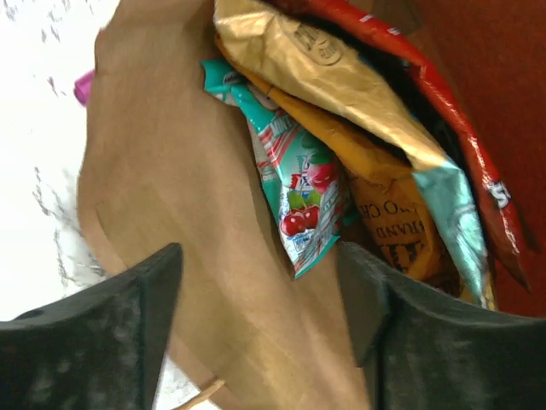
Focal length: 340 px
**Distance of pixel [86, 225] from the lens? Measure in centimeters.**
16.3 cm

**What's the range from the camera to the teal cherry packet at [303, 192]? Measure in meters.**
0.244 m

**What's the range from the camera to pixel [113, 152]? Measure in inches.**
6.9 in

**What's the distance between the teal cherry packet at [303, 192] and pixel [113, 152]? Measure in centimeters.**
12.7 cm

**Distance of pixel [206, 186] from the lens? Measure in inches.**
8.7 in

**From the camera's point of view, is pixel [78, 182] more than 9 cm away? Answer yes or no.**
yes

